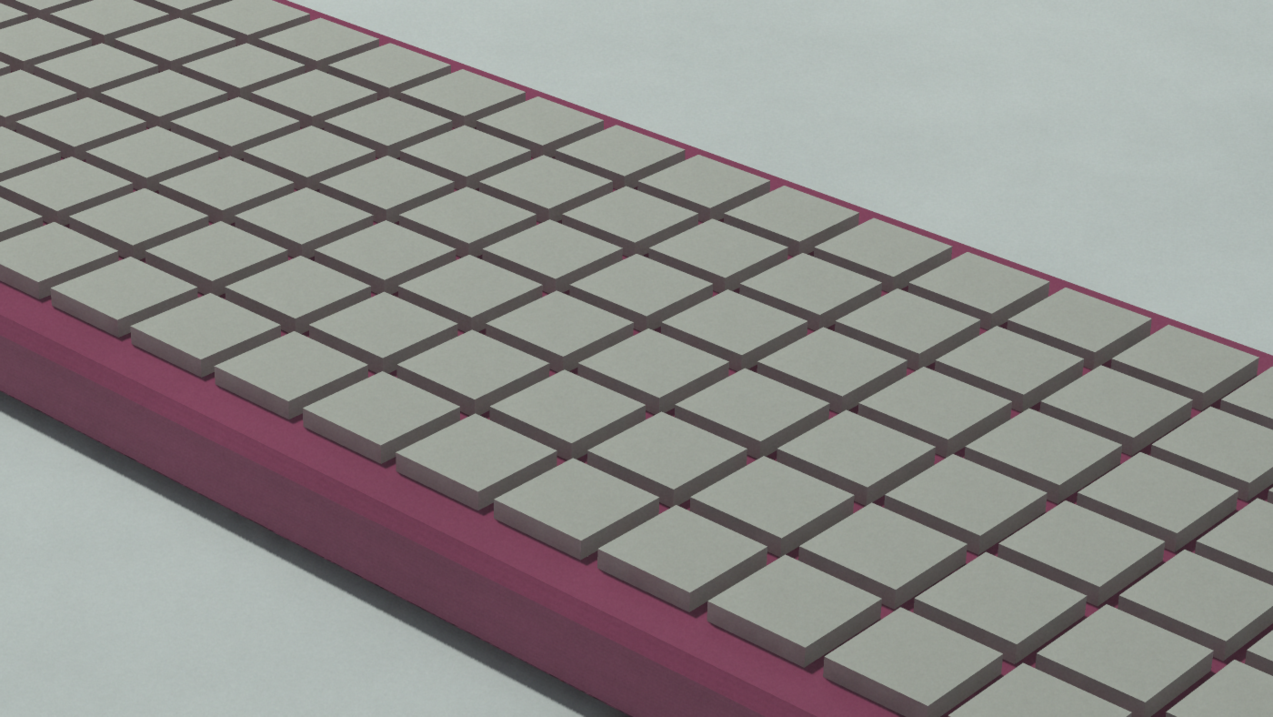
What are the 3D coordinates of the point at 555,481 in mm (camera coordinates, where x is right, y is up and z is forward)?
(-11, -17, 402)

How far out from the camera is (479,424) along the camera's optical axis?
41.6 cm

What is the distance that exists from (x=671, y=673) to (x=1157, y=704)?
6.1cm

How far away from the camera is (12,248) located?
464 mm

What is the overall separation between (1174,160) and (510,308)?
15.9 centimetres

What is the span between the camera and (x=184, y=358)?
434 mm

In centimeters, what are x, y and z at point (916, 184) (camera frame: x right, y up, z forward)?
(5.2, 3.2, 53.9)

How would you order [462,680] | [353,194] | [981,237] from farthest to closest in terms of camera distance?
[981,237], [353,194], [462,680]

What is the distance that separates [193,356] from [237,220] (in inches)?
1.97

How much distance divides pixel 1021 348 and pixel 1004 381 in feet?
0.038

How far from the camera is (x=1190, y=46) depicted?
60.6cm

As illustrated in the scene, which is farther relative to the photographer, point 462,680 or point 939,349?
point 939,349

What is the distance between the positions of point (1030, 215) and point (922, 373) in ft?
0.335

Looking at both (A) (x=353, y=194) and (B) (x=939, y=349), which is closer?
(B) (x=939, y=349)

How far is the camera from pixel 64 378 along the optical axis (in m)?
0.440

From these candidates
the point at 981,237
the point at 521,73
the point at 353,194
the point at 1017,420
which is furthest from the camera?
the point at 521,73

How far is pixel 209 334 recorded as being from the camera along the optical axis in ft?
1.441

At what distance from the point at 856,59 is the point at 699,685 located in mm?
252

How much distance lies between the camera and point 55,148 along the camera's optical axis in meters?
0.505

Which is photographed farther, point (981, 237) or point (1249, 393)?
point (981, 237)

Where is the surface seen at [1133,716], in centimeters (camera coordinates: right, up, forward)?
(6.1, -4.4, 35.9)

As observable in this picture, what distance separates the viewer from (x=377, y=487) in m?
0.405

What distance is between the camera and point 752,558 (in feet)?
1.266
